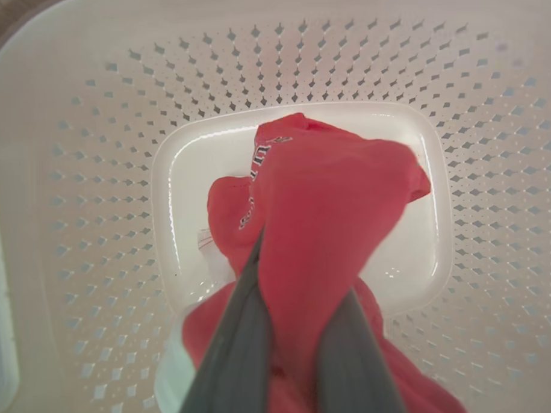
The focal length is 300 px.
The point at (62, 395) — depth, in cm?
15.0 cm
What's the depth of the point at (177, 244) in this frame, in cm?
27.5 cm
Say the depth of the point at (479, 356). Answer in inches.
7.5 in
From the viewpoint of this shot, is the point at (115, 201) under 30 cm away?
yes
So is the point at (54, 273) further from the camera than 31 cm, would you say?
no
